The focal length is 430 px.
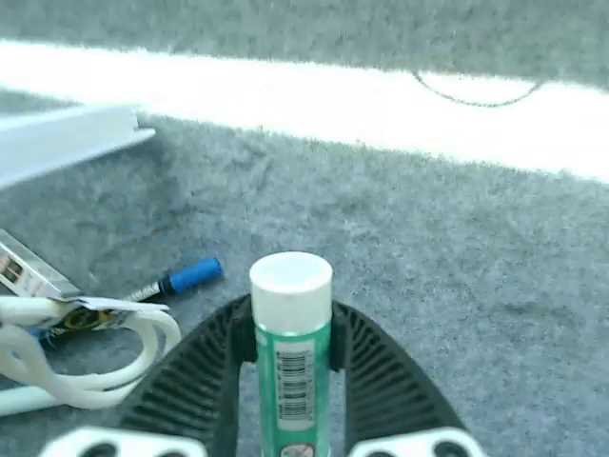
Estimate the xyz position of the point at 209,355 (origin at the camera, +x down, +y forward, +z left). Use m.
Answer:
(0.029, 0.099, 0.024)

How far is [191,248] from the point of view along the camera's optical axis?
231mm

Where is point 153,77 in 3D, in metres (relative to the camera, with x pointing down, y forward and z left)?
(-0.086, 0.244, 0.092)

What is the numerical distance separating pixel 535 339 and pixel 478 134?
107 mm

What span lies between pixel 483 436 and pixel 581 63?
198 millimetres

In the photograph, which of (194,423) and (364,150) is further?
(364,150)

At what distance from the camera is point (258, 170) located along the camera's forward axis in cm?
23.3

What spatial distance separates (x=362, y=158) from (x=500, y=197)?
74 mm

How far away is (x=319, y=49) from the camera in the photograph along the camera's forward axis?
0.24 meters

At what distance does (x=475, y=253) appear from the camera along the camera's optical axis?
0.22 metres

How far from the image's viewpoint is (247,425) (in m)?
0.22

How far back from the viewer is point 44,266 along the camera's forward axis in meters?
0.22

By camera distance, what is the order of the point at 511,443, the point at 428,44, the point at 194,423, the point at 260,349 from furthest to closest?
the point at 428,44 > the point at 511,443 > the point at 260,349 > the point at 194,423

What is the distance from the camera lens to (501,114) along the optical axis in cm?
22.7

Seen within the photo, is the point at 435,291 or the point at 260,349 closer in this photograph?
the point at 260,349

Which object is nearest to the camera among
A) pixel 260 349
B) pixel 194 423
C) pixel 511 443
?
pixel 194 423

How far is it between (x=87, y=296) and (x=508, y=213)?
0.23 meters

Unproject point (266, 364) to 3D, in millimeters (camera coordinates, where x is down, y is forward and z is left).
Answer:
(35, 112, 13)

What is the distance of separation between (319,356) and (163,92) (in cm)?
19.1

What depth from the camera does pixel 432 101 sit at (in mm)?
230

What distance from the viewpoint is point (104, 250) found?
0.23 m

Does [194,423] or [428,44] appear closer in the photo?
[194,423]

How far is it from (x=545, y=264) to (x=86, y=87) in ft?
0.88
